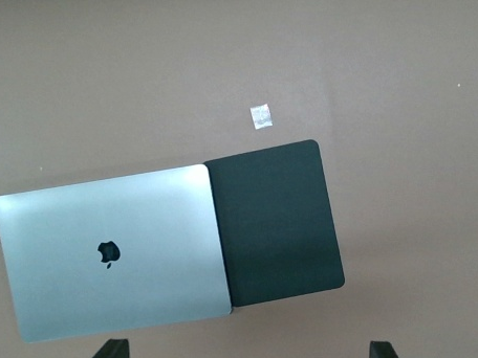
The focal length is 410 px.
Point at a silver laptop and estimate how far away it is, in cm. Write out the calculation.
Location: (112, 254)
Edge pixels: (7, 272), (219, 238)
Span in pixels = sqrt((219 - 7)^2 + (272 - 238)^2) = 215 px
Real span: about 30.1 cm
Distance = focal length * real span / span in pixels = 410 * 30.1 / 215 = 57.4 cm
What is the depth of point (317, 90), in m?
0.540
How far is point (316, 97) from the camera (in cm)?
54.1
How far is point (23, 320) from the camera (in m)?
0.564
